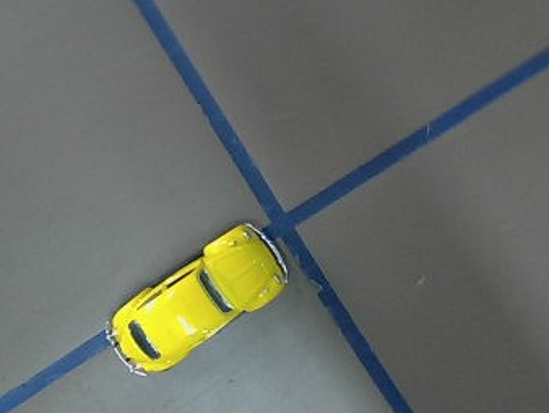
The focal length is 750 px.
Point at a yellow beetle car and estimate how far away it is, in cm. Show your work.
Position in the image: (237, 273)
Edge pixels: (118, 352), (276, 248)
Size in the image = sqrt((276 - 118)**2 + (352 - 248)**2) = 189 px
Real size ~ 11.3 cm
Distance from the camera = focal length * real size / size in the image = 750 * 11.3 / 189 = 44.8 cm
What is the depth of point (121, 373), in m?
0.471
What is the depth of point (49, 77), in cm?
44.9
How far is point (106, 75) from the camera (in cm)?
44.7
